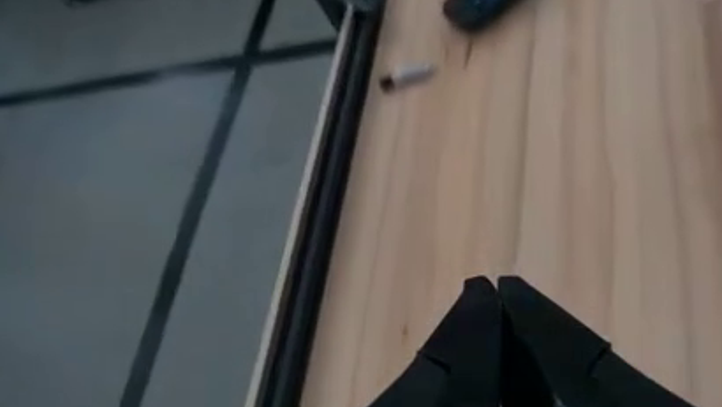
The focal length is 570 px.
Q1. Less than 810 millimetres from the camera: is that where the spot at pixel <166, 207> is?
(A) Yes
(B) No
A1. (B)

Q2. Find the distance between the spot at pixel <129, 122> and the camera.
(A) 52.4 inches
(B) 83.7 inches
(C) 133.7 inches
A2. (B)

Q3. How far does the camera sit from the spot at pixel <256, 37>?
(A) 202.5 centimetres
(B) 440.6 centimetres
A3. (A)

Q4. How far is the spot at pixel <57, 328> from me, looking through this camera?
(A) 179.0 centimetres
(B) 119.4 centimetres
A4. (A)

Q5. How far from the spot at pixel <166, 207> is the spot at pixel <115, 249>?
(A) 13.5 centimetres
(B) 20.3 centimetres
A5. (B)

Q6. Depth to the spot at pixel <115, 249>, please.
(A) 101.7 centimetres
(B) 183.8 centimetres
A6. (B)

